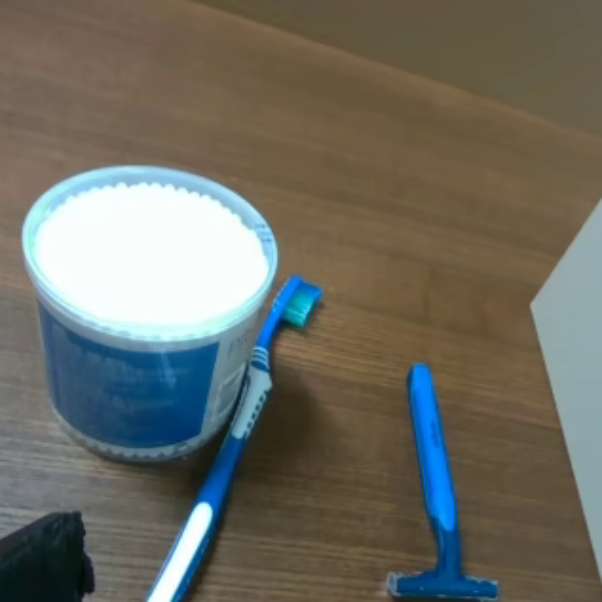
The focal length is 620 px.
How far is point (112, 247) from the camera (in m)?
0.197
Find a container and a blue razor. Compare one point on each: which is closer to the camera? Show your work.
Container: at (143, 378), depth ~ 19.5 cm
Blue razor: at (443, 583), depth ~ 23.3 cm
Comparison: 19.5 < 23.3
Closer to the camera: container
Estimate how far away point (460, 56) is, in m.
0.562
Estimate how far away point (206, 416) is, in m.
0.229
